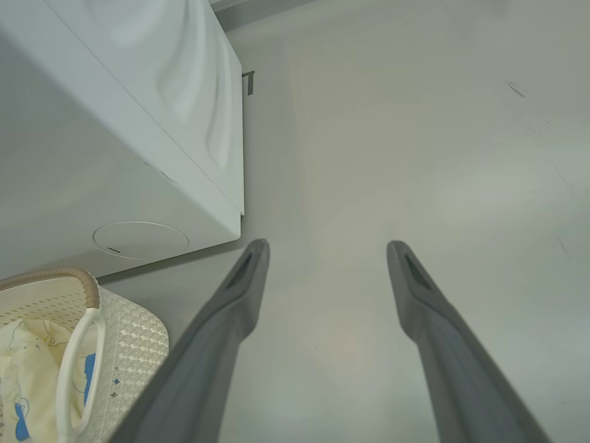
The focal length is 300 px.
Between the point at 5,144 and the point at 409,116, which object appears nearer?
the point at 5,144

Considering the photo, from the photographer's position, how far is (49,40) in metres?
0.223

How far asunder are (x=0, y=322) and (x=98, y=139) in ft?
1.127

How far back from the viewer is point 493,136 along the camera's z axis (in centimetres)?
43.6

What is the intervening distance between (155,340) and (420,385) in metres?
0.320

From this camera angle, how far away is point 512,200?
0.375 metres

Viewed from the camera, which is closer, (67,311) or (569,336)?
(569,336)

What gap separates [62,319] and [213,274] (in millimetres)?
215

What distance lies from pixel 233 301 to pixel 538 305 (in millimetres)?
361

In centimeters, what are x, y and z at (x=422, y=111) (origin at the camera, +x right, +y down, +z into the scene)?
(21.5, -18.6, 50.9)

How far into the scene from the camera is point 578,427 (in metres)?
0.231

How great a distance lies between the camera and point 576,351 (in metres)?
0.264

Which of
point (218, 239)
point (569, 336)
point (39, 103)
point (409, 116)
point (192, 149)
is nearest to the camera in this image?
point (39, 103)

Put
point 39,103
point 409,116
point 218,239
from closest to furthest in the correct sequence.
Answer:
point 39,103
point 218,239
point 409,116

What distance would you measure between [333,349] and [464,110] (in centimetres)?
42.3

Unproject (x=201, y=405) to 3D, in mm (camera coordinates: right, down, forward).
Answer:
(-19, 37, 59)

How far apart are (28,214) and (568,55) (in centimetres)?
79.6

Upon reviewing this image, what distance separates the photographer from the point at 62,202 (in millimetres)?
333

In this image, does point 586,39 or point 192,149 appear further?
point 586,39

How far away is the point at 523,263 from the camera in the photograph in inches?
12.92

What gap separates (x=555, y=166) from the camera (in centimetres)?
37.8

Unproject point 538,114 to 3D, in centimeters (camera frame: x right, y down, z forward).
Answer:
(36.2, -16.1, 43.0)

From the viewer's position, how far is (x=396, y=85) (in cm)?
56.4
